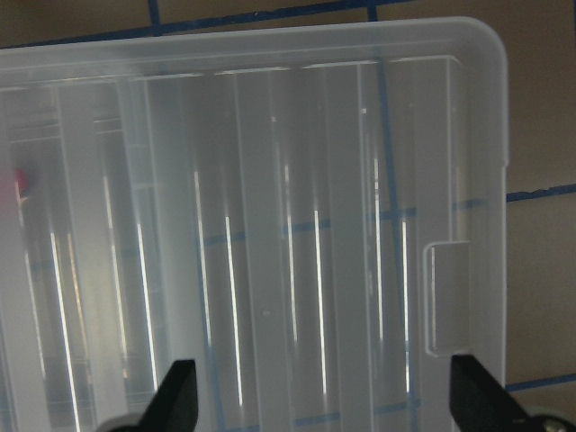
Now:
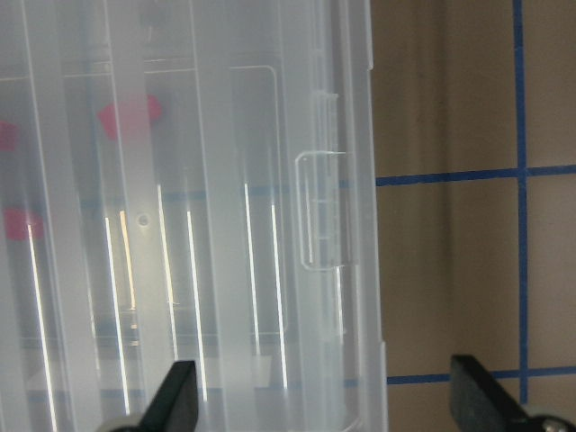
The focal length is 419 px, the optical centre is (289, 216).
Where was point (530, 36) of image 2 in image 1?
[390, 83]
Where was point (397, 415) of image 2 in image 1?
out of view
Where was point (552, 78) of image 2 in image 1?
[415, 123]
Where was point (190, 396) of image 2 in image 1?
on the gripper
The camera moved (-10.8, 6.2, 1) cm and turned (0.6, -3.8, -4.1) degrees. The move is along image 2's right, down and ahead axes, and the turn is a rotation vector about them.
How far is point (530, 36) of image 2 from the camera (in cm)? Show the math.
In image 1: (390, 83)
Lens distortion: small
Corrected for the turn = (390, 83) rotated by (-0.6, 3.8, 4.1) degrees = (429, 94)
Parallax in x = 429 - 530 = -101 px
Pixels from centre = 429 - 289 = 140 px
Depth = (focal length × move right - pixels from centre × move ahead) / parallax = (419 × (-10.8) - 140 × 1) / (-101) = (-4525.2 - 140) / (-101) = -4665.2 / (-101) = 46.2 cm
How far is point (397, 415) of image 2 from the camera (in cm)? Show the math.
In image 1: out of view, so can't triangulate
Depth ≈ 50.6 cm
